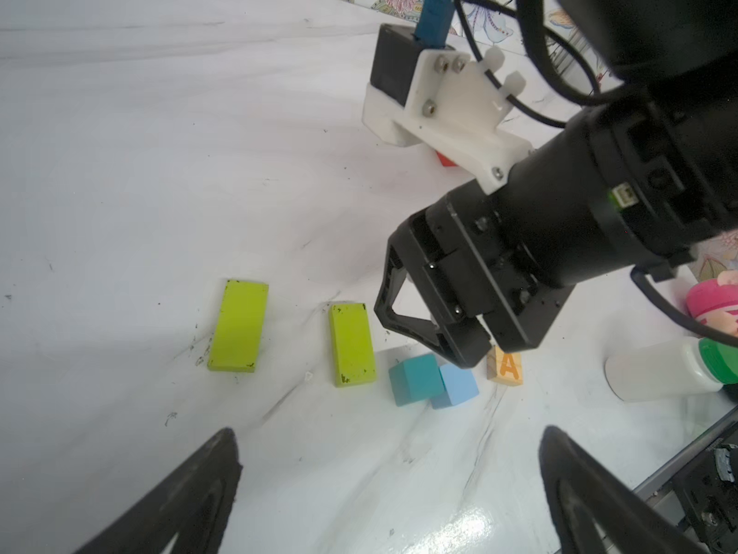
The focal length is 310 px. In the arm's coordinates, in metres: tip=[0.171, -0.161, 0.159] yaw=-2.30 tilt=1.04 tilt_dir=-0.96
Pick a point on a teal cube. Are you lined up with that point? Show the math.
Teal cube: at (417, 383)
Going straight down, the gripper lands at: (305, 458)
Offset right in the picture ~ 0.073 m
Offset up in the picture ~ 0.045 m
Picture right, in the arm's axes = (cos(yaw), sin(yaw)) = (cos(-2.30), sin(-2.30)) = (-0.666, -0.746)
Picture up, in the arm's axes = (-sin(yaw), cos(yaw)) = (0.746, -0.666)
Move = offset right * picture right + offset up * picture up = 0.073 * (-0.666, -0.746) + 0.045 * (0.746, -0.666) = (-0.015, -0.084) m
New position = tip + move = (0.171, -0.161) + (-0.015, -0.084) = (0.156, -0.245) m
Distance to move = sqrt((-0.015)**2 + (-0.084)**2) = 0.085 m
Lined up (within 0.02 m)? 0.085 >= 0.02, so no
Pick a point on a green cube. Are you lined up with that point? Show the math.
Green cube: at (350, 326)
Going straight down, the gripper lands at: (305, 458)
Offset right in the picture ~ 0.022 m
Offset up in the picture ~ 0.087 m
Picture right, in the arm's axes = (cos(yaw), sin(yaw)) = (cos(-2.30), sin(-2.30)) = (-0.666, -0.746)
Picture up, in the arm's axes = (-sin(yaw), cos(yaw)) = (0.746, -0.666)
Move = offset right * picture right + offset up * picture up = 0.022 * (-0.666, -0.746) + 0.087 * (0.746, -0.666) = (0.050, -0.074) m
New position = tip + move = (0.171, -0.161) + (0.050, -0.074) = (0.221, -0.235) m
Distance to move = sqrt(0.050**2 + (-0.074)**2) = 0.089 m
Lined up (within 0.02 m)? 0.089 >= 0.02, so no
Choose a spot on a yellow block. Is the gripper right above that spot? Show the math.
Yellow block: at (503, 364)
Going straight down, the gripper lands at: (305, 458)
Offset right in the picture ~ 0.173 m
Offset up in the picture ~ 0.071 m
Picture right, in the arm's axes = (cos(yaw), sin(yaw)) = (cos(-2.30), sin(-2.30)) = (-0.666, -0.746)
Picture up, in the arm's axes = (-sin(yaw), cos(yaw)) = (0.746, -0.666)
Move = offset right * picture right + offset up * picture up = 0.173 * (-0.666, -0.746) + 0.071 * (0.746, -0.666) = (-0.062, -0.176) m
New position = tip + move = (0.171, -0.161) + (-0.062, -0.176) = (0.109, -0.337) m
Distance to move = sqrt((-0.062)**2 + (-0.176)**2) = 0.187 m
Lined up (within 0.02 m)? 0.187 >= 0.02, so no
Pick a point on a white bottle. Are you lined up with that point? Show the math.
White bottle: at (685, 366)
Going straight down, the gripper lands at: (305, 458)
Offset right in the picture ~ 0.328 m
Offset up in the picture ~ 0.068 m
Picture right, in the arm's axes = (cos(yaw), sin(yaw)) = (cos(-2.30), sin(-2.30)) = (-0.666, -0.746)
Picture up, in the arm's axes = (-sin(yaw), cos(yaw)) = (0.746, -0.666)
Move = offset right * picture right + offset up * picture up = 0.328 * (-0.666, -0.746) + 0.068 * (0.746, -0.666) = (-0.168, -0.290) m
New position = tip + move = (0.171, -0.161) + (-0.168, -0.290) = (0.003, -0.451) m
Distance to move = sqrt((-0.168)**2 + (-0.290)**2) = 0.335 m
Lined up (within 0.02 m)? 0.335 >= 0.02, so no
